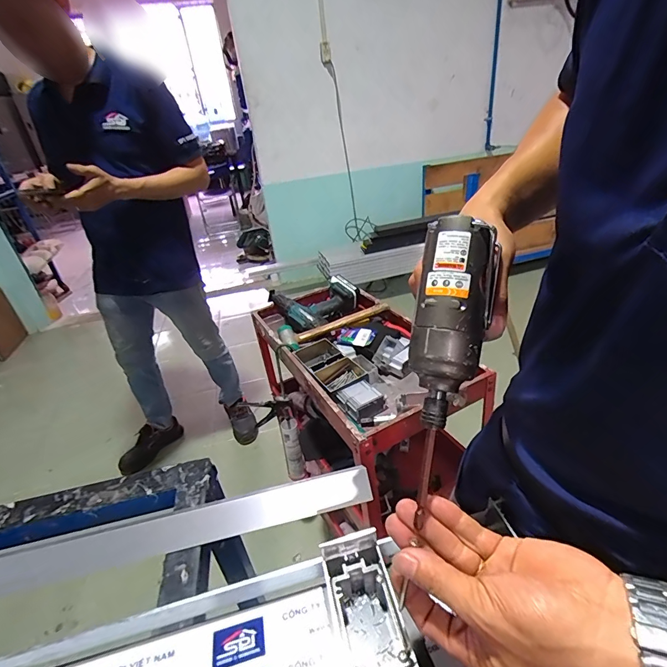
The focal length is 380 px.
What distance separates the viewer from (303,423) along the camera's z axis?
126.3 centimetres

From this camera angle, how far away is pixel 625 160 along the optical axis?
7.98 inches

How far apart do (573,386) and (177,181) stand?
3.951ft

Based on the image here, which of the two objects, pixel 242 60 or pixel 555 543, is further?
pixel 242 60

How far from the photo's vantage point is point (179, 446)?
1.671 meters

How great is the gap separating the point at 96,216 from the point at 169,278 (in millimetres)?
271

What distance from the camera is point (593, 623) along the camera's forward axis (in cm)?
19.6

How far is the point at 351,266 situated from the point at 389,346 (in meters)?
1.444

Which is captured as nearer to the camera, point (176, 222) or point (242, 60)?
point (176, 222)

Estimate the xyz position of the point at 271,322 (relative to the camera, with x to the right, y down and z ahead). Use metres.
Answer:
(-0.190, -0.035, 1.177)

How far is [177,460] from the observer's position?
1630mm

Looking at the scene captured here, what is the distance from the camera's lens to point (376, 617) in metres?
0.338

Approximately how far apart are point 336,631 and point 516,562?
17.5cm

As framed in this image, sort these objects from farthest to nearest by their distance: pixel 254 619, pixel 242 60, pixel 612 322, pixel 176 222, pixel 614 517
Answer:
pixel 242 60 → pixel 176 222 → pixel 254 619 → pixel 614 517 → pixel 612 322

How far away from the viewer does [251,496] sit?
489 mm

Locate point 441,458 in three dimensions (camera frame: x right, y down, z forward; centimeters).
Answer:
(28.3, 32.6, 100.3)

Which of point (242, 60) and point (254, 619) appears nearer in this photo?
point (254, 619)

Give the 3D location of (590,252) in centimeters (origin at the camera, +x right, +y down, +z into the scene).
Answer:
(15.3, -4.8, 22.7)

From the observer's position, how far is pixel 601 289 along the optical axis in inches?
8.60

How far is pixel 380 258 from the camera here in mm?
2425

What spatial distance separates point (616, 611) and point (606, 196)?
0.223 metres

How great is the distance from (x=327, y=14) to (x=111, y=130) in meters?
1.659

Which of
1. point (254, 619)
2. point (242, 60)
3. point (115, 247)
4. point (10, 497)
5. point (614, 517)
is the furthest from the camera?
point (242, 60)
